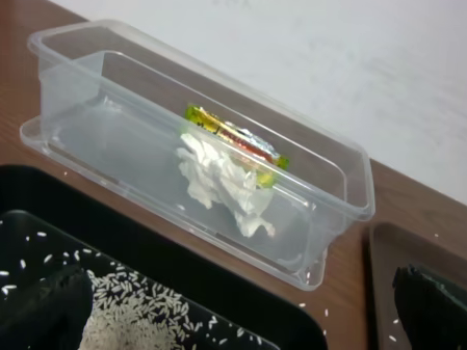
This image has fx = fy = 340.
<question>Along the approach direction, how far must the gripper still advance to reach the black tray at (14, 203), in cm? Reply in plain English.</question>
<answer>The black tray at (14, 203) lies ahead of the gripper tips, along the gripper axis, by 14.9 cm.</answer>
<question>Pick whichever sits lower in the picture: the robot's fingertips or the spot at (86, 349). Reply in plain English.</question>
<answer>The spot at (86, 349) is lower in the picture.</answer>
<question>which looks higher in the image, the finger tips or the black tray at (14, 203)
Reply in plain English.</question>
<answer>The black tray at (14, 203) is higher in the image.</answer>
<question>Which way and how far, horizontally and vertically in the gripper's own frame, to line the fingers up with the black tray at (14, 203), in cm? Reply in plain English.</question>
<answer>The in-plane displacement from the gripper axis to the black tray at (14, 203) amounts to 17.6 cm to the left and 6.9 cm down.</answer>
